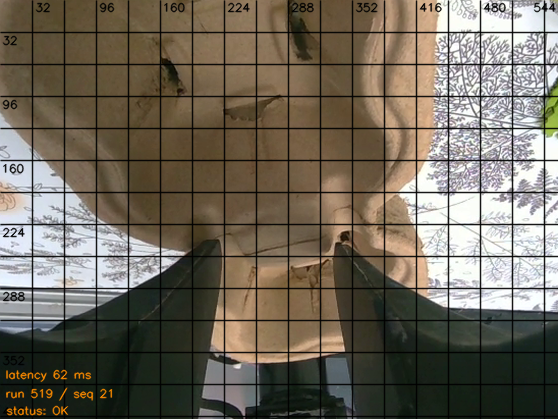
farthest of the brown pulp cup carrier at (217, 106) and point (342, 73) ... the brown pulp cup carrier at (217, 106)
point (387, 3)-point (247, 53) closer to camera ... point (387, 3)
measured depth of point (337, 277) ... 13.4 cm
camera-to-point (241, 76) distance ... 13.9 cm
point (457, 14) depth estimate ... 15.3 cm
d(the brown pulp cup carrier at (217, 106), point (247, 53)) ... 2.3 cm
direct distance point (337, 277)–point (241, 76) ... 7.6 cm
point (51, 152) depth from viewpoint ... 10.2 cm
